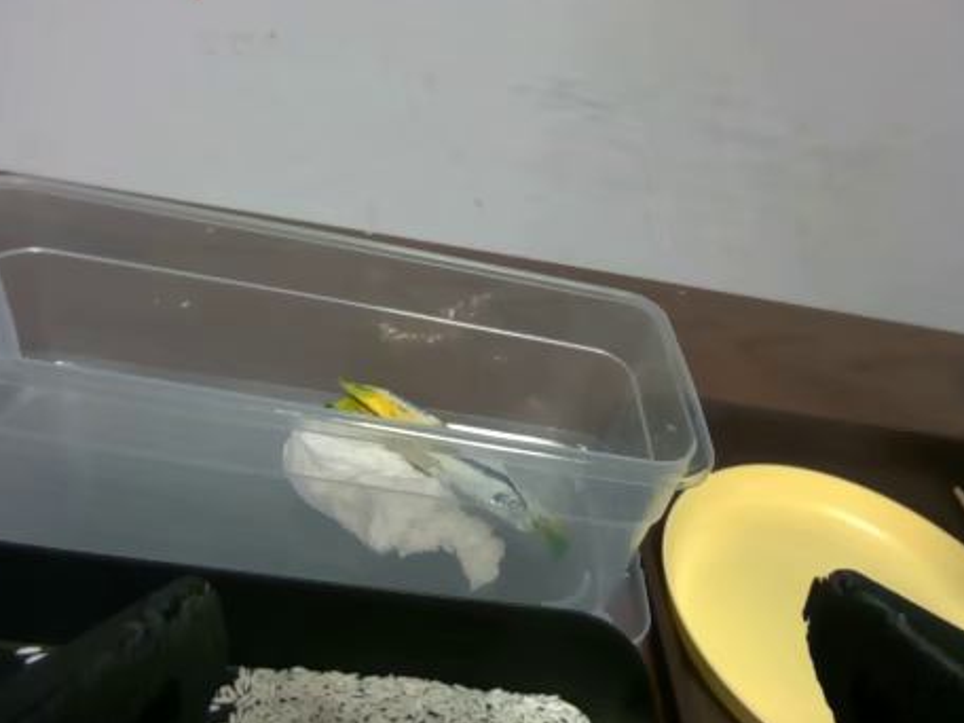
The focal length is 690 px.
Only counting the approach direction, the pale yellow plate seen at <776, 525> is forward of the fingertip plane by 223mm.
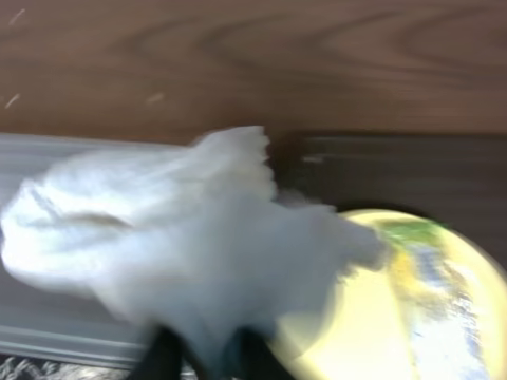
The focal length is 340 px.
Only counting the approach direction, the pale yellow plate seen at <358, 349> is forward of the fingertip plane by 112mm.
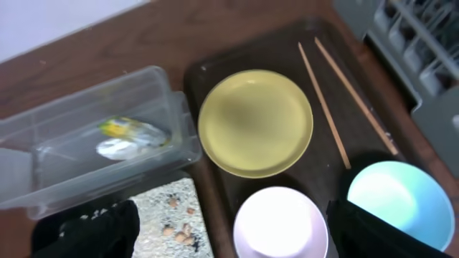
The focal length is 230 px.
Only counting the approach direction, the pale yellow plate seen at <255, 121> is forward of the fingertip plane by 289mm.
